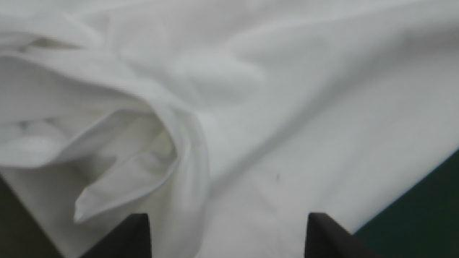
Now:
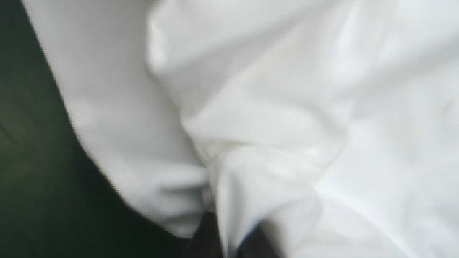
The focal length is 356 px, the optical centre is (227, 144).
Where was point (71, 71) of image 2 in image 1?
[47, 199]
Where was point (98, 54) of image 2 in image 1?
[62, 185]
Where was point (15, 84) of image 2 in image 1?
[13, 216]
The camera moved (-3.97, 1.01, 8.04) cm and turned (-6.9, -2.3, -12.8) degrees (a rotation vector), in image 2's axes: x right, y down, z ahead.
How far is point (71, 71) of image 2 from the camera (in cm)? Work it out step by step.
Match in image 1: (47, 199)
Lens distortion: small
Without the rotation = (47, 199) rotated by (6.9, 2.3, 12.8) degrees = (62, 117)
Parallax in y = 117 − 71 = 46 px
Pixels from centre = 117 − 144 = -27 px
Depth = (focal length × move down − pixels from centre × move ahead) / parallax = (356 × 1.01 − (-27) × 8.04) / 46 = (359.56 − (-217.08)) / 46 = 576.64 / 46 = 12.5 cm
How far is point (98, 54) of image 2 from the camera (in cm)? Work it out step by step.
Match in image 1: (62, 185)
Lens distortion: small
Without the rotation = (62, 185) rotated by (6.9, 2.3, 12.8) degrees = (79, 107)
Parallax in y = 107 − 54 = 53 px
Pixels from centre = 107 − 144 = -37 px
Depth = (focal length × move down − pixels from centre × move ahead) / parallax = (356 × 1.01 − (-37) × 8.04) / 53 = (359.56 − (-297.48)) / 53 = 657.04 / 53 = 12.4 cm
